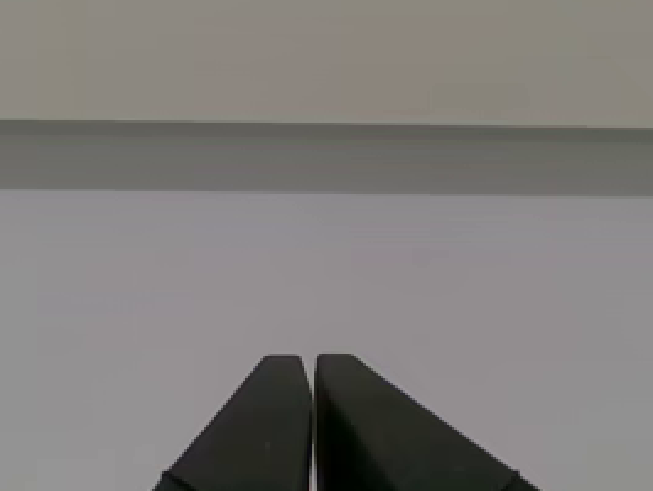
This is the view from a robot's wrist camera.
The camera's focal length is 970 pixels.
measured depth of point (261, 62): 0.438 m
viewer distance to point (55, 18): 0.421 m
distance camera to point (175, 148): 0.490 m
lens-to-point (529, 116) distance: 0.462 m
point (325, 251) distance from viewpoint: 0.519 m
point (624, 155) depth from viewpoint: 0.519 m
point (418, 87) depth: 0.451 m
